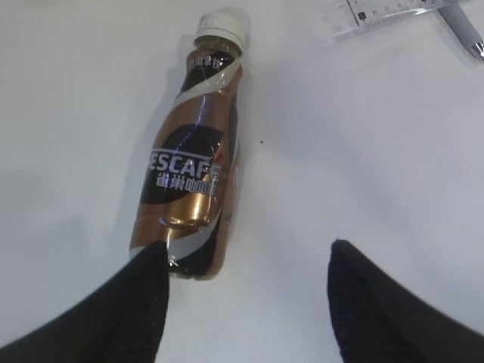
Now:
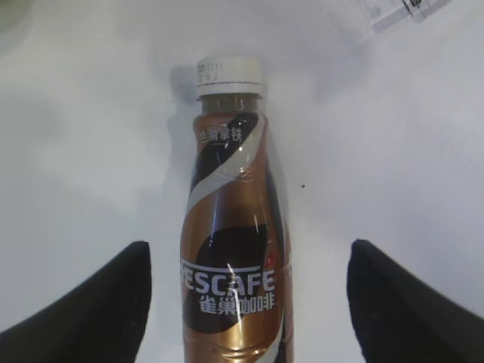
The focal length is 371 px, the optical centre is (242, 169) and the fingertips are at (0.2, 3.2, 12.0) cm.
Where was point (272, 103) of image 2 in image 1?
[250, 75]
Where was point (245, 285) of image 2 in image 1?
[195, 169]
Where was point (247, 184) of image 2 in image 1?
[217, 99]
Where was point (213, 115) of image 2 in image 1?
[204, 50]
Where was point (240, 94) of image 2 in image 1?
[227, 41]
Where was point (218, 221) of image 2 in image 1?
[188, 118]
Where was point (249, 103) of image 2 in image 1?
[232, 51]
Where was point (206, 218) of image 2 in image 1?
[180, 116]
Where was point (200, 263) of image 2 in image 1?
[166, 147]
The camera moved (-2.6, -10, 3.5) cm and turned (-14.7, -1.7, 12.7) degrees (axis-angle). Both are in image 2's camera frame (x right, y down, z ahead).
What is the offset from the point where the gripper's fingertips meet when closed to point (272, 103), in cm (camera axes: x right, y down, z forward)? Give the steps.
Match in image 1: (250, 75)
Lens distortion: small
With the camera's turn undone = (250, 75) rotated by (14.7, 1.7, -12.7) degrees = (228, -36)
Disparity in y = -36 - 103 = -139 px
Pixels from centre = -36 - 169 = -205 px
Depth = (focal length × move down - pixels from centre × move ahead) / disparity = (371 × (-10) - (-205) × 3.5) / (-139) = (-3710 - (-717.5)) / (-139) = -2992.5 / (-139) = 21.5 cm
Right of the camera = (x - centre x) × depth / focal length = (272 - 242) × 21.5 / 371 = 1.7 cm
Down from the camera = (y - centre y) × depth / focal length = (103 - 169) × 21.5 / 371 = -3.8 cm
Offset = (right, down, depth) - fingertips = (1.7, -3.8, 21.5) - (0.2, 3.2, 12.0) = (1.5, -7.0, 9.5) cm
Would the fingertips close on that exact spot? no
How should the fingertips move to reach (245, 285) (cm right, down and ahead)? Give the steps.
Match in image 1: (195, 169)
Lens distortion: small
With the camera's turn undone = (195, 169) rotated by (14.7, 1.7, -12.7) degrees = (195, 82)
Disparity in y = 82 - 285 = -203 px
Pixels from centre = 82 - 169 = -87 px
Depth = (focal length × move down - pixels from centre × move ahead) / disparity = (371 × (-10) - (-87) × 3.5) / (-203) = (-3710 - (-304.5)) / (-203) = -3405.5 / (-203) = 16.8 cm
Right of the camera = (x - centre x) × depth / focal length = (245 - 242) × 16.8 / 371 = 0.1 cm
Down from the camera = (y - centre y) × depth / focal length = (285 - 169) × 16.8 / 371 = 5.3 cm
Offset = (right, down, depth) - fingertips = (0.1, 5.3, 16.8) - (0.2, 3.2, 12.0) = (-0.1, 2.1, 4.8) cm
Would the fingertips close on that exact spot? no
